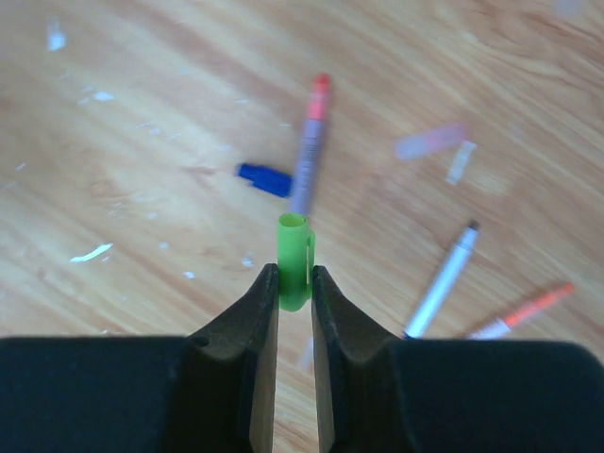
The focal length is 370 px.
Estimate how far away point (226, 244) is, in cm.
24.3
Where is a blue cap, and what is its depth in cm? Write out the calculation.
Pixel: (265, 178)
Edges: (238, 169), (291, 188)
Size in pixels = sqrt((291 - 238)**2 + (188 - 169)**2) = 56 px
Physical size ~ 3.4 cm
Depth = focal length * physical size / size in pixels = 370 * 3.4 / 56 = 22.5 cm
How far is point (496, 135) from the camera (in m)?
0.207
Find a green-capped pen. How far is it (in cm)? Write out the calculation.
Pixel: (294, 235)
Edges: (277, 262), (313, 262)
Size in pixels = 313 - 277 = 36 px
Physical size ~ 1.4 cm
Depth = focal length * physical size / size in pixels = 370 * 1.4 / 36 = 14.4 cm
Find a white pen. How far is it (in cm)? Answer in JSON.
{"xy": [445, 278], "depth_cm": 22.5}
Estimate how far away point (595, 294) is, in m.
0.224
